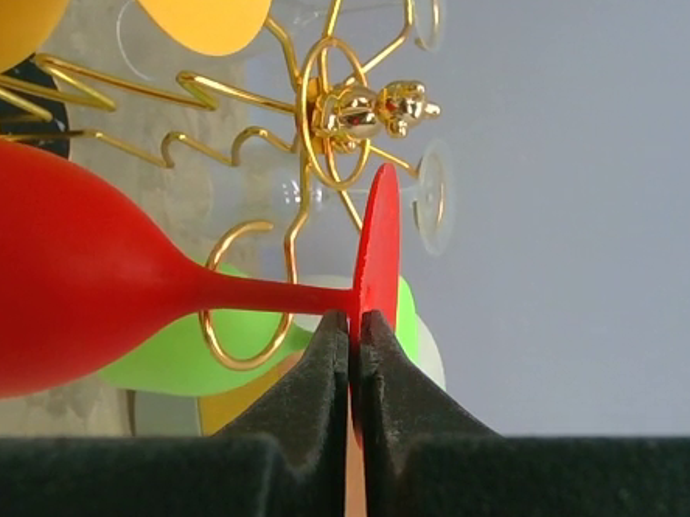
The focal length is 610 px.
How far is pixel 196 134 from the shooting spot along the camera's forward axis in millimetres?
623

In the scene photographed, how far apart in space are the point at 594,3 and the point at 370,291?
0.513 metres

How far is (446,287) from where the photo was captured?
2.193 ft

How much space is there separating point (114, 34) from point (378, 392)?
521 mm

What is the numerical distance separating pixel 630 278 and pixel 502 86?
0.226 meters

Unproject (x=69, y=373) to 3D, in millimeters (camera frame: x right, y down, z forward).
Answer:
(-68, 28, 151)

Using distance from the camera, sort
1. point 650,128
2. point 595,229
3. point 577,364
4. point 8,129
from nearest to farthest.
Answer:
1. point 8,129
2. point 650,128
3. point 595,229
4. point 577,364

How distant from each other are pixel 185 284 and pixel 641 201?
52.6 cm

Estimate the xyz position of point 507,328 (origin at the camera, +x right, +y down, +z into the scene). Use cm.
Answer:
(17.4, 7.5, 65.1)

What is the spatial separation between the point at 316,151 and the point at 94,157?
1.002ft

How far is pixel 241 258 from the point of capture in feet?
2.294

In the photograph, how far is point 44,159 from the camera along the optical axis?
0.154 m

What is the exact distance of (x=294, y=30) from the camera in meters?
0.663

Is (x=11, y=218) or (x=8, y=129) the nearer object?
(x=11, y=218)

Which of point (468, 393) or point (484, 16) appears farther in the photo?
point (468, 393)

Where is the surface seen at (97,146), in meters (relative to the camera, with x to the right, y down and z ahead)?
(-0.208, -0.094, 0.512)

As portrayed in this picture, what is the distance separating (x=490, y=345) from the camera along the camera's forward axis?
66.4cm

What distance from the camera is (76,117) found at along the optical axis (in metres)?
0.492

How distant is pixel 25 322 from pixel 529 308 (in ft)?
1.856

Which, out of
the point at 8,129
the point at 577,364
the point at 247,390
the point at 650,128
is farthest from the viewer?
the point at 577,364

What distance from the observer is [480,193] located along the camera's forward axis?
62.7 cm

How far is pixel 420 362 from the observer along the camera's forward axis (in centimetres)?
54.7

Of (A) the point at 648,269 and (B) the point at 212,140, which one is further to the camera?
(B) the point at 212,140
